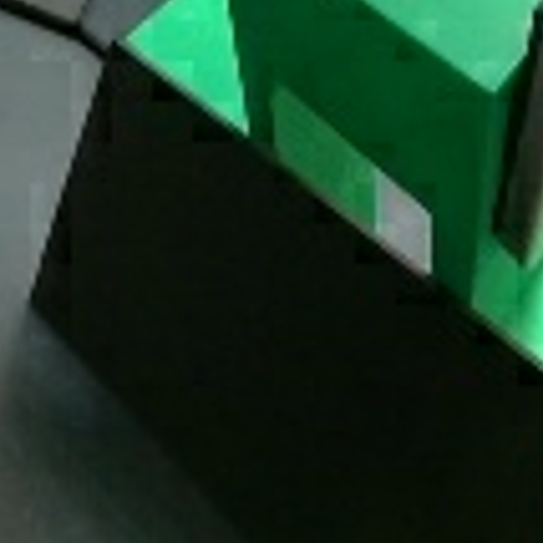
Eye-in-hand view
distance from camera to the surface at (144,134)? Use centimetres.
16.8 centimetres.
distance from camera to the surface at (494,200)? Use centimetres.
12.6 centimetres.
distance from camera to the surface at (17,210)? Use centimetres.
22.5 centimetres.
distance from camera to the surface at (215,63)? Use centimetres.
20.0 centimetres.
distance from camera to the surface at (357,469)? Use centimetres.
13.8 centimetres.
distance from camera to the surface at (7,58)? Use centimetres.
37.4 centimetres.
Q: distance between the surface at (494,200) and the surface at (489,38)? Use centimetres.
2.1 centimetres.
How far is the surface at (489,38) from where the picture was taken? Use centimetres.
11.4 centimetres.
